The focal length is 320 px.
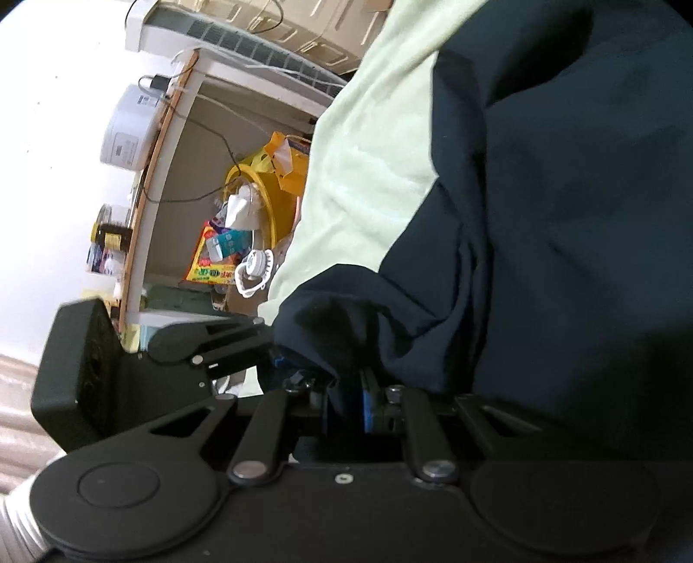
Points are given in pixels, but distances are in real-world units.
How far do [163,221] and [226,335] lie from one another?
3.376ft

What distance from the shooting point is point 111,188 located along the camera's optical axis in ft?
3.40

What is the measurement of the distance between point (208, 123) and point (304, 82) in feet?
1.27

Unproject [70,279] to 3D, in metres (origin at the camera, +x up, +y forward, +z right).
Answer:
(0.087, 1.041, -1.220)

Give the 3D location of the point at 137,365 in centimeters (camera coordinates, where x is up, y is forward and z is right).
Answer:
(-4.7, 19.5, -15.1)

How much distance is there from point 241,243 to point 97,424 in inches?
30.40

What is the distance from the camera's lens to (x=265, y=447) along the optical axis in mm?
62

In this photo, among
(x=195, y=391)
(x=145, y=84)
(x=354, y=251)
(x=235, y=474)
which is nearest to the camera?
(x=235, y=474)

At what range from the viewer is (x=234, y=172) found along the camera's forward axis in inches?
35.91

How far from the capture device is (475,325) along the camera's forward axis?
13.6 cm

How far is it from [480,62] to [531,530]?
0.644ft

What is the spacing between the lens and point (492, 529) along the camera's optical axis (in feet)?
0.13

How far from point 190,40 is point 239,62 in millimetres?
209

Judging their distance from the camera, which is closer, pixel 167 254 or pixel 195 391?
pixel 195 391

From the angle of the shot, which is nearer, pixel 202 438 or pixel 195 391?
pixel 202 438

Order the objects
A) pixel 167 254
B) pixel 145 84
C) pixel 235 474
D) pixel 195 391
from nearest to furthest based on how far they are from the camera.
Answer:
pixel 235 474
pixel 195 391
pixel 145 84
pixel 167 254

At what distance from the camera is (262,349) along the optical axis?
0.778 feet

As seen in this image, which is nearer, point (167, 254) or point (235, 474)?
point (235, 474)

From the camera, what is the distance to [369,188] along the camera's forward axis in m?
0.27

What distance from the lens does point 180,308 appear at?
3.972 feet

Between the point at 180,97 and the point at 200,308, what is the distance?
824 millimetres

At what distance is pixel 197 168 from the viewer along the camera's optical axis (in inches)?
38.88

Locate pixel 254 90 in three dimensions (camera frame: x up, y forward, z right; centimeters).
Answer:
(68.6, 87.7, -30.8)
